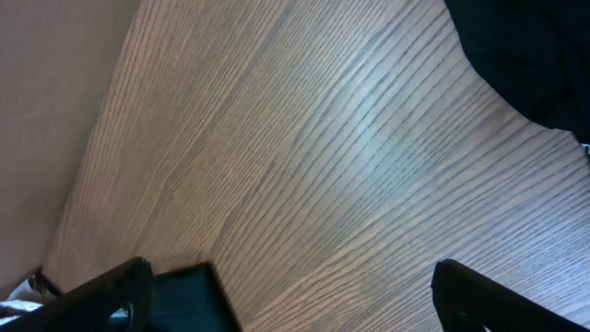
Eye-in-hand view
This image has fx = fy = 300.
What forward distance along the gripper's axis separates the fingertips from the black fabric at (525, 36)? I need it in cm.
Close to 16.5 cm.
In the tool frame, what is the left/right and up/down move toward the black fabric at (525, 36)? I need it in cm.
I'd say 17.0 cm right and 6.7 cm up.
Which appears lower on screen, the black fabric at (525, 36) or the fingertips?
The fingertips are lower in the image.
